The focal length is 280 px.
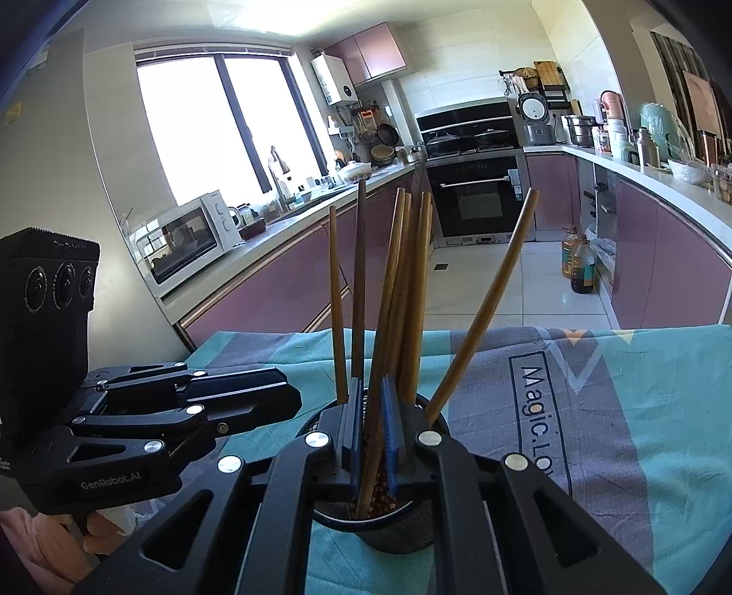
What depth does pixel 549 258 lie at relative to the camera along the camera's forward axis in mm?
1768

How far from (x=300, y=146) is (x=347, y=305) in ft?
5.48

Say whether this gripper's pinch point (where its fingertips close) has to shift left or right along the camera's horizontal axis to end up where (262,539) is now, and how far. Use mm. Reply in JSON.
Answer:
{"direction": "left", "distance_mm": 23}

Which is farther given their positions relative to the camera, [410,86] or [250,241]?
[410,86]

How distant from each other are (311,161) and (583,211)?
222.7 cm

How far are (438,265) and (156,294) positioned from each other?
1995mm

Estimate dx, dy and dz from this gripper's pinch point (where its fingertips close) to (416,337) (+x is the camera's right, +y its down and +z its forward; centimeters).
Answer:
(2.3, -2.7, 0.9)

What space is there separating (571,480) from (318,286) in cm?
107.3

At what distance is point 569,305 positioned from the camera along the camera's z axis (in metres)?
1.31

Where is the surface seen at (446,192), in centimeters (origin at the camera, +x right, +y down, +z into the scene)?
(66.9, -107.4, 218.0)

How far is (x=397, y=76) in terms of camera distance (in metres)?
2.02

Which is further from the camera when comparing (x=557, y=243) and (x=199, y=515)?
(x=557, y=243)

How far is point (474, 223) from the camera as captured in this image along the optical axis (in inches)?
88.20

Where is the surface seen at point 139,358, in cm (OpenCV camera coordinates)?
(-48.6, 8.7, 44.7)

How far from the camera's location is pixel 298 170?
2023 mm

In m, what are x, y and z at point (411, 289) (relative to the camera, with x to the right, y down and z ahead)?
(0.022, -0.014, 0.139)

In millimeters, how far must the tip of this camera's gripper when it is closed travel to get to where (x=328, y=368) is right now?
215

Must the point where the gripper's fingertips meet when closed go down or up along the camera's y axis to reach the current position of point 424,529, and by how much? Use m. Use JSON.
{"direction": "down", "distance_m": 0.089}

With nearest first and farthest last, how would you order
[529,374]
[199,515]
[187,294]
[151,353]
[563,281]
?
[199,515]
[529,374]
[151,353]
[187,294]
[563,281]

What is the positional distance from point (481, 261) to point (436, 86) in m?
1.84

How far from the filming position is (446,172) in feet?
6.80

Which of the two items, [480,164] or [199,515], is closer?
[199,515]

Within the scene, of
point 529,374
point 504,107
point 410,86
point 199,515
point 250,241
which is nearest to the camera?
point 199,515

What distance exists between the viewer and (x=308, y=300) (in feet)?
3.51

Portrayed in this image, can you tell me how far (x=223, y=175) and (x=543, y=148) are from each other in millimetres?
2266

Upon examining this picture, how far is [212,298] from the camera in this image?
2.372 ft

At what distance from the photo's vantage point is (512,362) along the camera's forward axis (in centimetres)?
25.5
